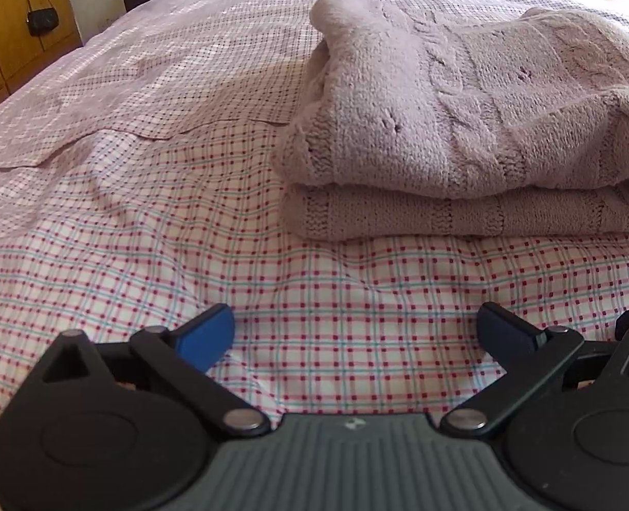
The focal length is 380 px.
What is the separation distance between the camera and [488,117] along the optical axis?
13.8 centimetres

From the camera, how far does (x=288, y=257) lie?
0.16m

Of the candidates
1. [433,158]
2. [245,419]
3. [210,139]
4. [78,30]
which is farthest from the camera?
[78,30]

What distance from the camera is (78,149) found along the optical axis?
0.22 m

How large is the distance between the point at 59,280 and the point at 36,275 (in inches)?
0.58

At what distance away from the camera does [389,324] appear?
5.61 inches

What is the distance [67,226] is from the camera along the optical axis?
165 mm

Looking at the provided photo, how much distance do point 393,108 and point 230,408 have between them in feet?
0.37

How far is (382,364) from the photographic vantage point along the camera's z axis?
13.5 cm

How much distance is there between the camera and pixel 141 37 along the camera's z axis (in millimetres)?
519

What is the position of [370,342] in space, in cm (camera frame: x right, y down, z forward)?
(2.0, 3.3, 14.0)

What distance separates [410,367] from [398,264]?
44 mm

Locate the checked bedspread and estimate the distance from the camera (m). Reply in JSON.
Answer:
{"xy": [144, 234], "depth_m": 0.163}

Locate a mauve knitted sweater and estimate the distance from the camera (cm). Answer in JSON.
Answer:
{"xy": [494, 120], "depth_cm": 13.7}

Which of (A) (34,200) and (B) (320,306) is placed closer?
(B) (320,306)

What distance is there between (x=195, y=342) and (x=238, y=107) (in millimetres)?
172

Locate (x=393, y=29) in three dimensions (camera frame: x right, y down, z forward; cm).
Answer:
(3.6, -10.9, 15.9)

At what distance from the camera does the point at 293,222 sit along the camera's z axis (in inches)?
6.16

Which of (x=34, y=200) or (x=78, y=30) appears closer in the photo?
(x=34, y=200)
